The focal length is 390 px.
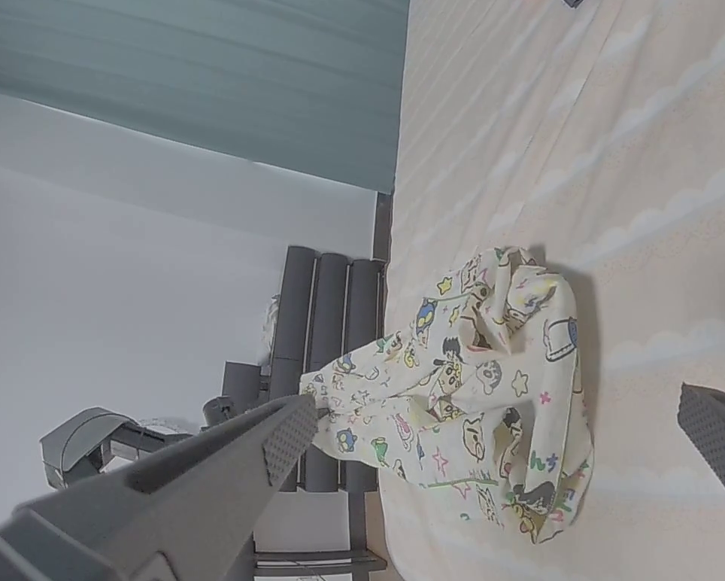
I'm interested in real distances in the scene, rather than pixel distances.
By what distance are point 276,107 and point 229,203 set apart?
0.591 meters

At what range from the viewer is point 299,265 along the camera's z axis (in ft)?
7.108

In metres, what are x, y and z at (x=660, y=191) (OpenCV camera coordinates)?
(0.178, -0.054, 0.184)

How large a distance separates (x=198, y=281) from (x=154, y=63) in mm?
1089

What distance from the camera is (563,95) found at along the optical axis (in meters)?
0.280

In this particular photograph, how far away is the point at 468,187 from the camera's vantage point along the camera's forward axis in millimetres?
453

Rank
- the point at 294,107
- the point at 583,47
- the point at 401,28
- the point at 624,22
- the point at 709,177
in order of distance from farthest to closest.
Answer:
the point at 294,107
the point at 401,28
the point at 583,47
the point at 624,22
the point at 709,177

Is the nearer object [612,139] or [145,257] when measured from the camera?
[612,139]

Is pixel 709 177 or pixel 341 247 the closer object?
pixel 709 177

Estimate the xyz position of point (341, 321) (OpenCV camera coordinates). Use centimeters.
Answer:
(-10.9, 16.2, 211.2)

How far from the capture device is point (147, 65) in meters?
1.657

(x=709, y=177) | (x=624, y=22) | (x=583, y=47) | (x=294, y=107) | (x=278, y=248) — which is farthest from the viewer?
(x=278, y=248)

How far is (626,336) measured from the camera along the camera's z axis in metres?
0.206

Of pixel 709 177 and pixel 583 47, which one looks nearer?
pixel 709 177

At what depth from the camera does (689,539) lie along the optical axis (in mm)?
145

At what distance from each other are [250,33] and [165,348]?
1560 millimetres

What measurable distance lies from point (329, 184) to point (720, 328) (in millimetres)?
2362

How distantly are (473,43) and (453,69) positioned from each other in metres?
0.068

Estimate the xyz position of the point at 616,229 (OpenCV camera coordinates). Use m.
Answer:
(0.166, -0.036, 0.220)

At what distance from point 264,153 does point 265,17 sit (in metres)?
0.836

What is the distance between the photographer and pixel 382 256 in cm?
232.1

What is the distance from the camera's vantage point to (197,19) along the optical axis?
1.433 m

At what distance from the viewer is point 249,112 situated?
6.251 feet
